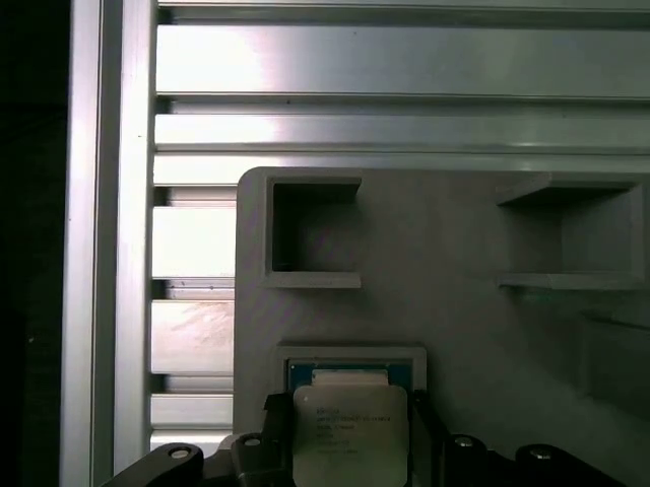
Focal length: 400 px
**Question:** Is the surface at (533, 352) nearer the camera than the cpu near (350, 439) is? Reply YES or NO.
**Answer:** NO

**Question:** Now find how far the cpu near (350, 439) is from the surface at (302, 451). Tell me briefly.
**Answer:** Just about 1.8 centimeters.

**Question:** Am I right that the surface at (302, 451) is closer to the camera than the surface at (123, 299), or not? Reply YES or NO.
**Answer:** YES

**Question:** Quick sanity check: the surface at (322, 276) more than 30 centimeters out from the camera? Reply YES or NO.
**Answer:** NO

